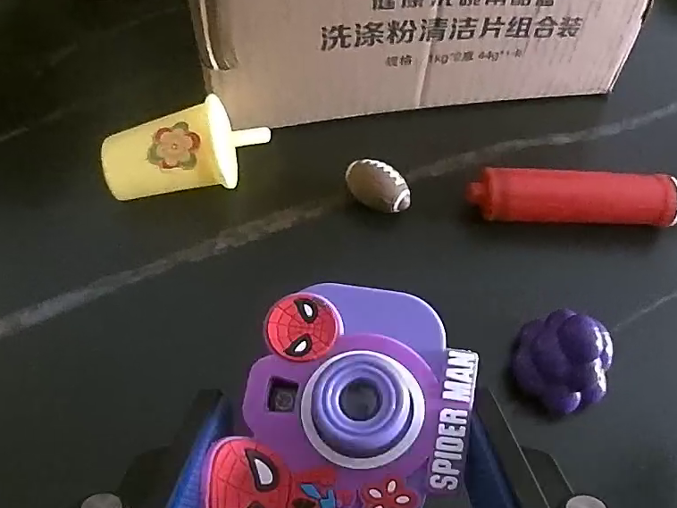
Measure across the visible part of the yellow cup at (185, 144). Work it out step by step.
Physical size ≈ 3.4 cm
Endpoints: (181, 110), (190, 188)
Size in the image = sqrt((190 - 181)^2 + (188 - 110)^2) = 79 px
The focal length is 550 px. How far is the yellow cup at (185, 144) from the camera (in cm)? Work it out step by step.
Distance from the camera = focal length * physical size / size in the image = 550 * 3.4 / 79 = 23.7 cm
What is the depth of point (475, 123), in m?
0.280
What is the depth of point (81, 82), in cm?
30.2
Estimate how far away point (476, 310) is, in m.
0.217
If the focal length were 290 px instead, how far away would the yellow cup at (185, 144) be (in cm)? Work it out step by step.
Distance from the camera = focal length * physical size / size in the image = 290 * 3.4 / 79 = 12.5 cm
